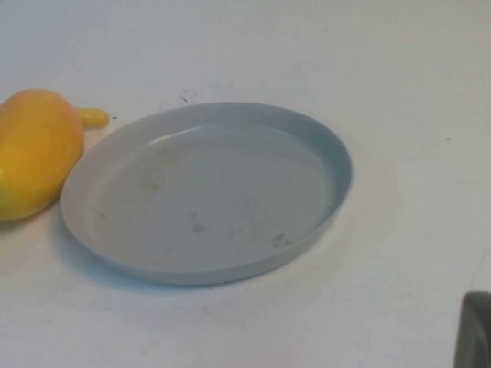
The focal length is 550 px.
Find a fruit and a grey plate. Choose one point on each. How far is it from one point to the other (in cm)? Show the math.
Fruit: pixel (41, 127), depth ≈ 36.5 cm
Grey plate: pixel (208, 192), depth ≈ 36.5 cm
Offset in the image plane ≈ 11.7 cm
Depth offset = 36.5 - 36.5 = 0.0 cm
Distance = √(offset in the image plane² + depth offset²) = √(11.7² + 0.0²) = 11.7 cm
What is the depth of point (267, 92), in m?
0.472
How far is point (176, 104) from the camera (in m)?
0.461
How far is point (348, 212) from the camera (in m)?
0.351
